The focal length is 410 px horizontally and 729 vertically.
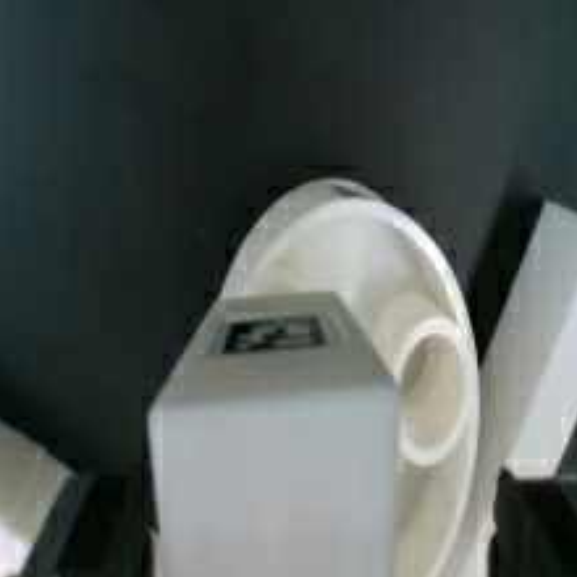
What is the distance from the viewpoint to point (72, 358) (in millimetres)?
158

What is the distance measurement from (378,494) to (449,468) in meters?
0.112

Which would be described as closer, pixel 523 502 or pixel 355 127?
pixel 523 502

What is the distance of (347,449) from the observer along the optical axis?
6.1 cm

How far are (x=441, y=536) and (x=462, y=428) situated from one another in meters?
0.028

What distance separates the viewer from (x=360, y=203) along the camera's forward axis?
0.136m

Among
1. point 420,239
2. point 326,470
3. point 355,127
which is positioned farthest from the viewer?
point 355,127

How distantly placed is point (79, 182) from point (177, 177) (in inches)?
1.32

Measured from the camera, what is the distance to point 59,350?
15.7 centimetres

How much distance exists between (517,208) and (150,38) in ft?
0.494

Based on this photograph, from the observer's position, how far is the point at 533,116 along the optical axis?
16.9 cm

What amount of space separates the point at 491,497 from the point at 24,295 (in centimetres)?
17.9

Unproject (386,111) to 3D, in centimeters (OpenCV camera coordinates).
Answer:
(3.8, -3.9, 16.1)

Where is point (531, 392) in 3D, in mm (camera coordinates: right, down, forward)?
(91, 22, 156)

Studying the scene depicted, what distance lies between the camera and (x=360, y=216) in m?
0.149

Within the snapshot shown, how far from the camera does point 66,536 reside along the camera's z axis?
0.227 ft

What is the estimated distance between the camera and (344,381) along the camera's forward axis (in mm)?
63

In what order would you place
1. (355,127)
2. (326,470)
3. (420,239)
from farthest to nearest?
(355,127) → (420,239) → (326,470)

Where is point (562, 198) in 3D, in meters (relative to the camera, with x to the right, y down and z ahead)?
(0.117, -0.022, 0.176)

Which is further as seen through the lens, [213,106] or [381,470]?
[213,106]

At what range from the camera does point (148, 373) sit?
16.3 cm

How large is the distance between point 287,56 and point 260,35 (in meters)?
0.010

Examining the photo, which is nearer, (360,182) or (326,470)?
(326,470)
